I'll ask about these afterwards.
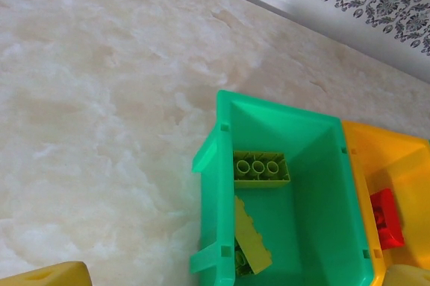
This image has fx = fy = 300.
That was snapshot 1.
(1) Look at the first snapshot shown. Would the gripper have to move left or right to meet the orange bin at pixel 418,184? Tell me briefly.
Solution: I'm going with right.
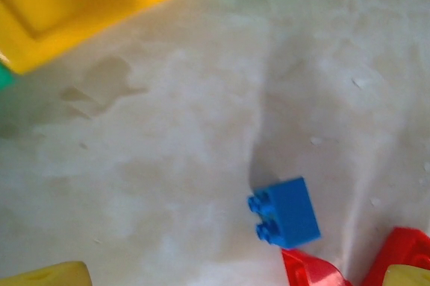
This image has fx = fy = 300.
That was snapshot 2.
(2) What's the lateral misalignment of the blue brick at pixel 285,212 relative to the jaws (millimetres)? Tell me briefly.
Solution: Around 24 millimetres to the right.
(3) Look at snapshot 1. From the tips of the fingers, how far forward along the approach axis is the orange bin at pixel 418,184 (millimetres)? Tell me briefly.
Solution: The orange bin at pixel 418,184: 205 millimetres.
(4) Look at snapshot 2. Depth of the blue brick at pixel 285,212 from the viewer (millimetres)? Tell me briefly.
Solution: 141 millimetres, roughly.
